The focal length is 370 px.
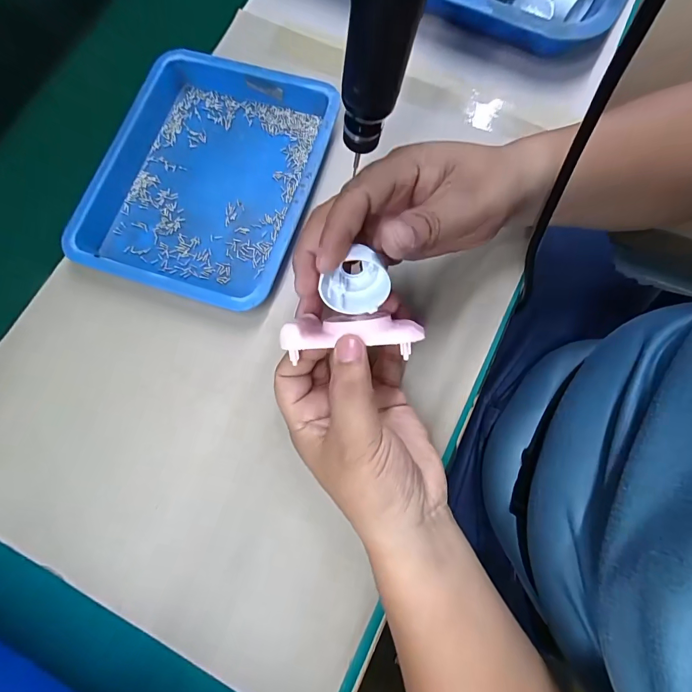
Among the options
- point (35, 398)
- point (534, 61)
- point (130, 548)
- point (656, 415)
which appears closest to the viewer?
point (656, 415)

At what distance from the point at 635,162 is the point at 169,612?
0.431 m

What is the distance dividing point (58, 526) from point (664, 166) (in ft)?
1.592

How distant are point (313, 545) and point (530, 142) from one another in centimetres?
30.4

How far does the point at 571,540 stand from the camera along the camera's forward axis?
244 millimetres

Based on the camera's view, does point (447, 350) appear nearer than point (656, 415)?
No

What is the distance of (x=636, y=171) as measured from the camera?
244mm

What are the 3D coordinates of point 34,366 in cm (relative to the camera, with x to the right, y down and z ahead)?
(-25.2, 1.7, 29.8)

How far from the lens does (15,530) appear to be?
0.261m

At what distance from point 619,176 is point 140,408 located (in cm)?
38.2

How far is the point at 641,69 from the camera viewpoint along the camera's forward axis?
1.217 feet

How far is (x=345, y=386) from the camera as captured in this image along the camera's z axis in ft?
0.600

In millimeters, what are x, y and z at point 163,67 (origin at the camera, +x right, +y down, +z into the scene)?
(-164, -250, 332)

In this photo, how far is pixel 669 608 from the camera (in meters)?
0.157

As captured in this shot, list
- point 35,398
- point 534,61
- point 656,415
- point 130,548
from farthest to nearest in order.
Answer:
1. point 534,61
2. point 35,398
3. point 130,548
4. point 656,415

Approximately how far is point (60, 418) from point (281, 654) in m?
0.237

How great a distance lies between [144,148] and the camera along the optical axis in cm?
33.4

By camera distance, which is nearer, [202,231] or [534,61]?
[202,231]

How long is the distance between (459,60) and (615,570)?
1.372ft

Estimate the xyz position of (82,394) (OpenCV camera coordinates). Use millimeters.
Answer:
(-210, 39, 294)

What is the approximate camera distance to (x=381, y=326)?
7.86 inches

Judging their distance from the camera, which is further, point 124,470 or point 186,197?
point 186,197

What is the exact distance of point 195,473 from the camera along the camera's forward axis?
0.920 ft
